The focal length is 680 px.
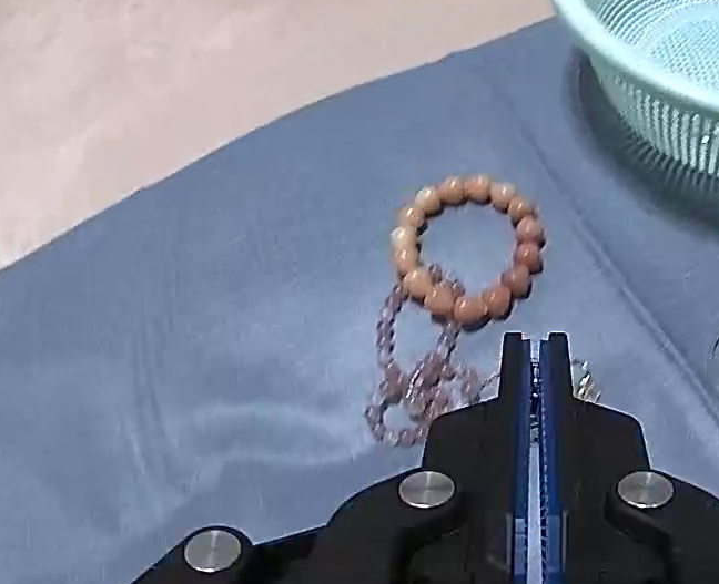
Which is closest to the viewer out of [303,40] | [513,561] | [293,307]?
[513,561]

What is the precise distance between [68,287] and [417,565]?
331mm

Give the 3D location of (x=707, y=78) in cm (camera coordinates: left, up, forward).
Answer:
(-17.8, 10.9, 30.7)

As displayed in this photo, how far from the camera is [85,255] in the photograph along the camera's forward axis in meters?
0.37

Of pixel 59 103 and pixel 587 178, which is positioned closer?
pixel 587 178

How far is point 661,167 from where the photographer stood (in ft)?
0.95

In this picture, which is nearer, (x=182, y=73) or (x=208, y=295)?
(x=208, y=295)

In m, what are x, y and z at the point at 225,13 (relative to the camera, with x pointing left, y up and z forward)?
(0.105, 0.195, 0.463)

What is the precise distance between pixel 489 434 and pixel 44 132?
1.500 feet

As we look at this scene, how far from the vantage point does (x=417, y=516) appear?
79mm

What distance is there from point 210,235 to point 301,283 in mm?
65

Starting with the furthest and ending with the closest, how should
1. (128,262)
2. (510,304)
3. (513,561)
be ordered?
(128,262) > (510,304) > (513,561)

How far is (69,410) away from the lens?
0.31 m

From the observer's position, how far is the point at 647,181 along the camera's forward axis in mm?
289

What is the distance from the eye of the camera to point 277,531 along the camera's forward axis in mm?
254

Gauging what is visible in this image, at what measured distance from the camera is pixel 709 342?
0.24 metres

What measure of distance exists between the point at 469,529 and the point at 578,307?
0.668 ft

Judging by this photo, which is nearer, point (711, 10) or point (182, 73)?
point (711, 10)

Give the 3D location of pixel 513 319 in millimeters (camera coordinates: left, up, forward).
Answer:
(-62, -12, 273)

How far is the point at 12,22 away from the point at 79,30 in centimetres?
14.3

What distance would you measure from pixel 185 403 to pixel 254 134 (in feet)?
0.52

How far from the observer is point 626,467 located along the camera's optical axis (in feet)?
0.28

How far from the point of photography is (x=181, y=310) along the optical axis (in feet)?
1.07
